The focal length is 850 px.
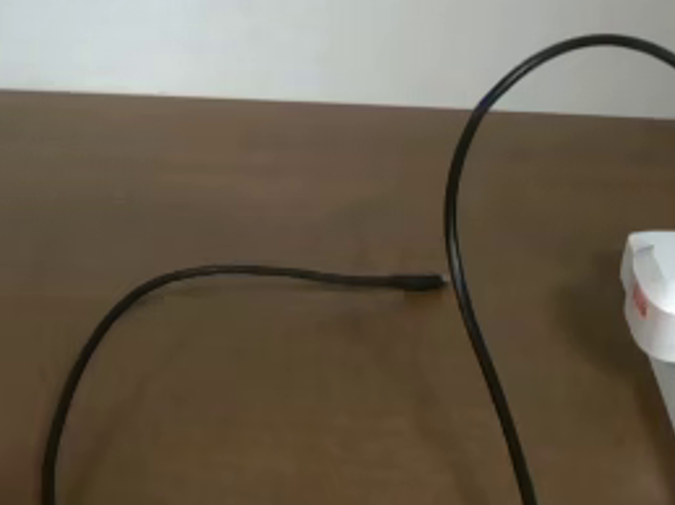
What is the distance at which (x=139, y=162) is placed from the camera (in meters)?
0.53

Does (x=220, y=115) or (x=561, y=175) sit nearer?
(x=561, y=175)

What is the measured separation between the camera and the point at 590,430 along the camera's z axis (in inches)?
13.66

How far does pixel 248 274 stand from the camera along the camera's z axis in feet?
1.42

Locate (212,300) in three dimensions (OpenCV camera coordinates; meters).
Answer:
(-0.061, 0.023, 0.413)

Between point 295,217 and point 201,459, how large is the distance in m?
0.18

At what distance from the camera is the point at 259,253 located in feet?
1.47

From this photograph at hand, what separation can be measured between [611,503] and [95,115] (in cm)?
42.9

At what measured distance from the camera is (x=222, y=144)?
0.56m

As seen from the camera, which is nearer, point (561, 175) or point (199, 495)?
point (199, 495)

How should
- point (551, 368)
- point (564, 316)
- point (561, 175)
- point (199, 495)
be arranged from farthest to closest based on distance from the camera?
point (561, 175) → point (564, 316) → point (551, 368) → point (199, 495)

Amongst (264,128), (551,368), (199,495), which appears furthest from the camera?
(264,128)

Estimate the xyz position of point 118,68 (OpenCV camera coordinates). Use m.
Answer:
(-0.162, -0.135, 0.612)

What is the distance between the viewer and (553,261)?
45.1 cm

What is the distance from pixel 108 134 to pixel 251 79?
113 mm

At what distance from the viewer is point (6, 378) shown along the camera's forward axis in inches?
14.25

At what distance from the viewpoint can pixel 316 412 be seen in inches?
13.84

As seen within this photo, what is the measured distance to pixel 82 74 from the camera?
0.61m

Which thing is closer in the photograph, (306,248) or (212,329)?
(212,329)

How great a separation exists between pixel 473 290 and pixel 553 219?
8.9 centimetres

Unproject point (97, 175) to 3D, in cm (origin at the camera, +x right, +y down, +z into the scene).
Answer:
(-14.8, -4.8, 51.6)

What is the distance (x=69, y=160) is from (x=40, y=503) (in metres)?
0.28

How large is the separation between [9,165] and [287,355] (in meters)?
0.25
